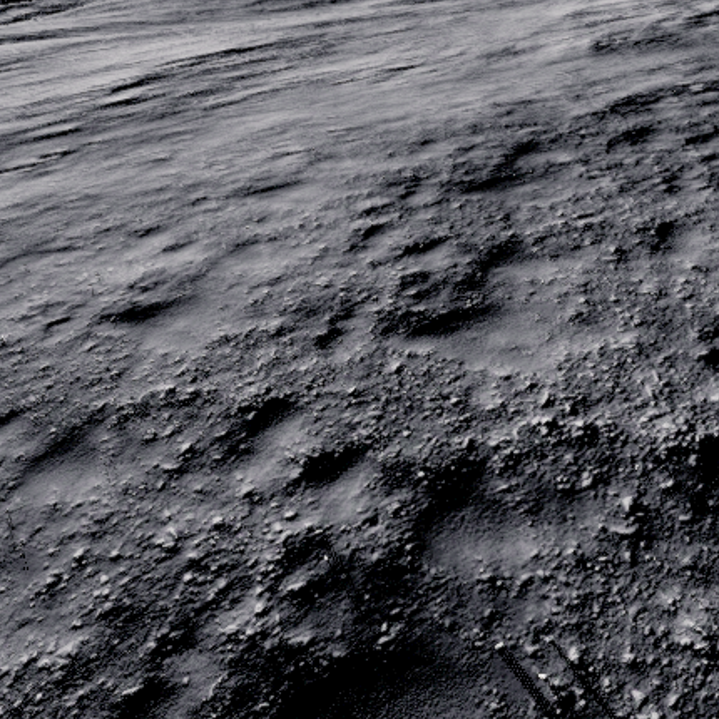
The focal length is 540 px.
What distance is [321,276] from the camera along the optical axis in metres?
7.70

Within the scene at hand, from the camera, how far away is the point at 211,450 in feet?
17.4

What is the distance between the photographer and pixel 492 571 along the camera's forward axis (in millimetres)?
3863

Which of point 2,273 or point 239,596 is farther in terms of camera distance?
point 2,273

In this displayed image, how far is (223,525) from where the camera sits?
4.59m

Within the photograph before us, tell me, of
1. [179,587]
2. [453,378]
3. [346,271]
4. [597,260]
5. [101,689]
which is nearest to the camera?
[101,689]

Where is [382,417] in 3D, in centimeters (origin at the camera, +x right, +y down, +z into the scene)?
(23, 59, 525)

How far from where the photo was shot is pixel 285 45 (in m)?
27.8

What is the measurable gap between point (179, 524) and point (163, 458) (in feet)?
2.88

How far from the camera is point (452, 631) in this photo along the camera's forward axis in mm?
3584

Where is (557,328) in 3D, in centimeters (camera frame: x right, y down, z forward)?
(221, -32, 595)

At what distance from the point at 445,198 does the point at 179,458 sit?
20.5 feet

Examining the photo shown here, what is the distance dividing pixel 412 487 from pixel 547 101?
11558mm

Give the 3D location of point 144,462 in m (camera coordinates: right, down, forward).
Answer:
(-2.14, 1.05, 5.34)

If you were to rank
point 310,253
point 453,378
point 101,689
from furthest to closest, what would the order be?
point 310,253 > point 453,378 > point 101,689

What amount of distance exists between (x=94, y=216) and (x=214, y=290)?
470 cm

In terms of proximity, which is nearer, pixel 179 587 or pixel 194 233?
pixel 179 587

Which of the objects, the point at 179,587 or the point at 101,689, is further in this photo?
the point at 179,587

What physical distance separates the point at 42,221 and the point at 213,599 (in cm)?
984

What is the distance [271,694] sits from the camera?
3.46m

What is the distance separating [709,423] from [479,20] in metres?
28.0

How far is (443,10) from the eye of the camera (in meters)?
33.3

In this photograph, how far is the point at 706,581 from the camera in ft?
11.6
